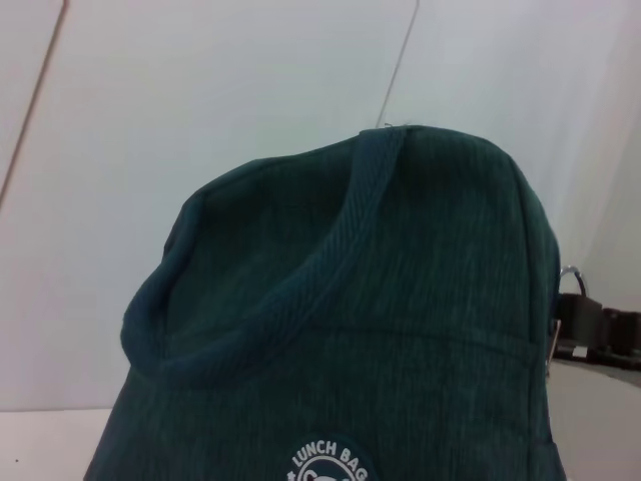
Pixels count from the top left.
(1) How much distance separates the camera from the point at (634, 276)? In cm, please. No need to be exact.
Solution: Somewhere near 132 centimetres.
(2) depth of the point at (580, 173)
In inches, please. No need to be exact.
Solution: Maybe 46 inches.
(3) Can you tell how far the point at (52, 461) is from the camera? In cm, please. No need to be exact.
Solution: Depth: 39 centimetres.
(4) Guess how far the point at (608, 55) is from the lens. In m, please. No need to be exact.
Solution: Looks like 1.10 metres.
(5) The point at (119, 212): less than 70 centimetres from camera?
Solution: Yes.
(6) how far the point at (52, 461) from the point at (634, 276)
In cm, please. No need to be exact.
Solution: Roughly 126 centimetres in a straight line.
